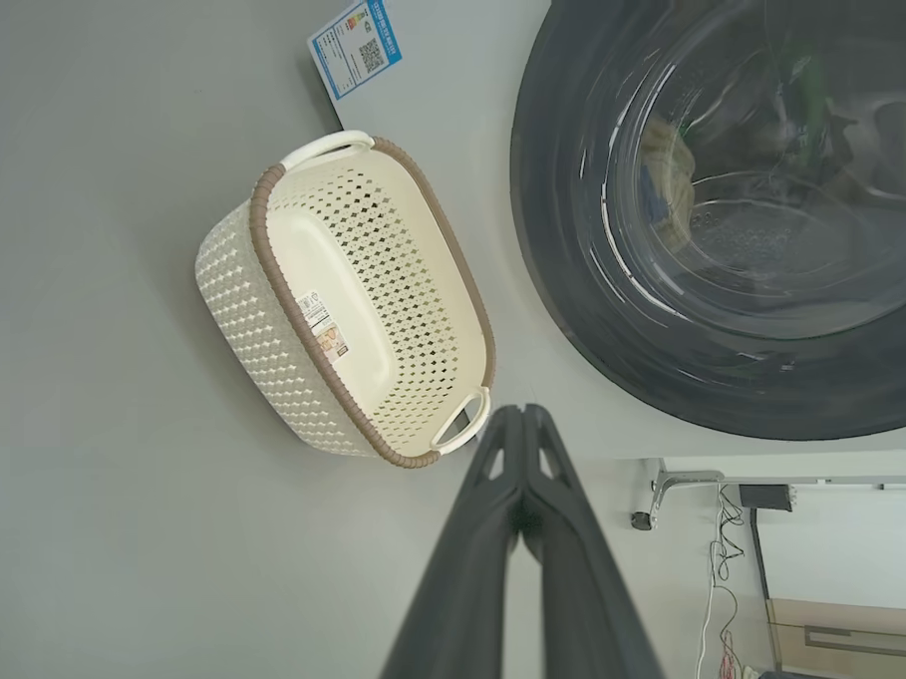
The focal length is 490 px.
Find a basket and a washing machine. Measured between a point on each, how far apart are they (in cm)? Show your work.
Basket: at (336, 285), depth ~ 54.4 cm
Washing machine: at (801, 207), depth ~ 43.6 cm
Difference in the image plane ~ 46.4 cm
Depth difference = 54.4 - 43.6 = 10.8 cm
Straight-line distance = sqrt(difference in the image plane**2 + depth difference**2) = sqrt(46.4**2 + 10.8**2) = 47.6 cm
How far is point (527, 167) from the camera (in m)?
0.447
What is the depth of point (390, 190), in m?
0.499
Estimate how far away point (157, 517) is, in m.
0.369
